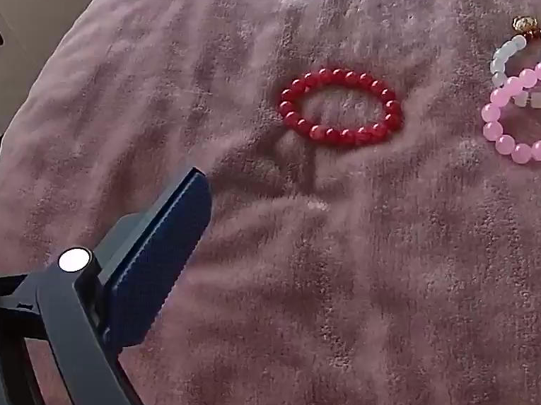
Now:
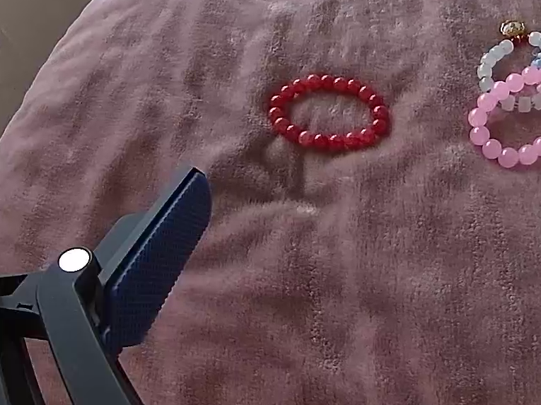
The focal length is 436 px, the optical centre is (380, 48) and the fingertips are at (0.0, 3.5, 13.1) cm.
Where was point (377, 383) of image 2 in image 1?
[389, 381]
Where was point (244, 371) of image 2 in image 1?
[253, 369]
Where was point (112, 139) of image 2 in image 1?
[120, 133]
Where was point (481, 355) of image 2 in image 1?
[494, 352]
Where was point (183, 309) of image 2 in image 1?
[191, 305]
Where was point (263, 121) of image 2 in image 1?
[273, 115]
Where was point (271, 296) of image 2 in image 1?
[281, 292]
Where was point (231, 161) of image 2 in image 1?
[241, 155]
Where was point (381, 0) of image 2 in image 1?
out of view
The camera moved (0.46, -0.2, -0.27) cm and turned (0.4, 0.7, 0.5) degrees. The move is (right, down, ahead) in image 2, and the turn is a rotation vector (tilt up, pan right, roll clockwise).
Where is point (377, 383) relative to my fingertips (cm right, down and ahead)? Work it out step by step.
Same point in image 1: (389, 381)
Lens distortion: too large to triangulate
Estimated depth ≈ 16.2 cm
Right of the camera ≈ -0.1 cm
Down from the camera ≈ 15.9 cm
From the fingertips = (right, down, depth) - fingertips = (-0.1, 15.9, 16.2) - (0.0, 3.5, 13.1) = (-0.1, 12.4, 3.1) cm
Is that point where the fingertips would close? no
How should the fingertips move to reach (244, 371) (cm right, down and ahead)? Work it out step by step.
Same point in image 1: (253, 369)
Lens distortion: too large to triangulate
Estimated depth ≈ 16.4 cm
Right of the camera ≈ -6.8 cm
Down from the camera ≈ 16.0 cm
From the fingertips = (right, down, depth) - fingertips = (-6.8, 16.0, 16.4) - (0.0, 3.5, 13.1) = (-6.8, 12.5, 3.3) cm
Is that point where the fingertips would close? no
